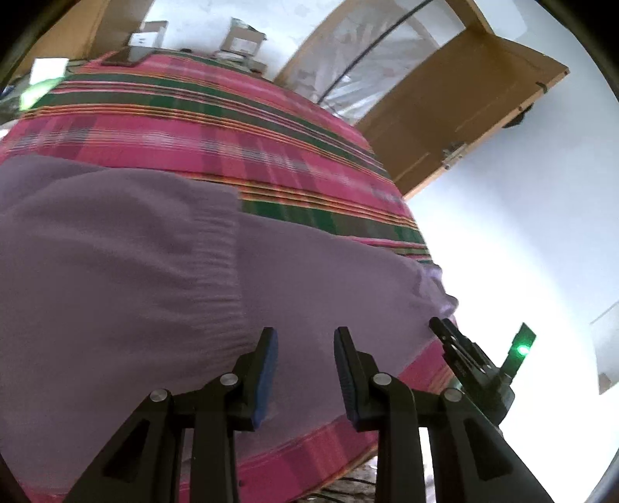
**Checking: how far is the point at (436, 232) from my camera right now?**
131.3cm.

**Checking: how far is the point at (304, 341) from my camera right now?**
19.0cm.

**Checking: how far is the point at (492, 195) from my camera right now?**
98.9cm.

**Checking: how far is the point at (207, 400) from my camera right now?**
6.7cm.

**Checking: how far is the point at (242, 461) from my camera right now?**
12.1cm.

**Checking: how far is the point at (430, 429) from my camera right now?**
6.3cm.

